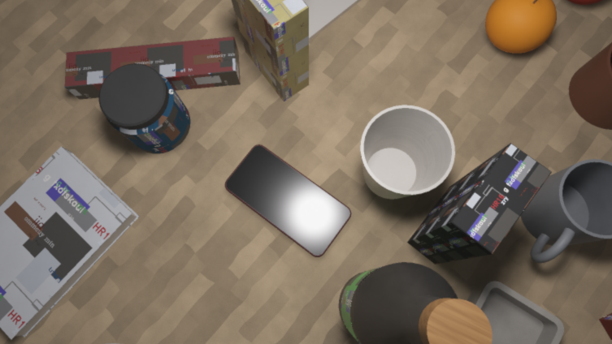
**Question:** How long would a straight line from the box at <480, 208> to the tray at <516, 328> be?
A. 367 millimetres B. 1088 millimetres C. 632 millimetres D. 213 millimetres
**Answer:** D

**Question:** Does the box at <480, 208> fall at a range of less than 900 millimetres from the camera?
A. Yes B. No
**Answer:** A

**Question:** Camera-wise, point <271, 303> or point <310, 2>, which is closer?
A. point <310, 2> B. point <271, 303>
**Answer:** B

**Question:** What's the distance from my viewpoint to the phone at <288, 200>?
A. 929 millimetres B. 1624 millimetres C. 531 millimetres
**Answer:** C

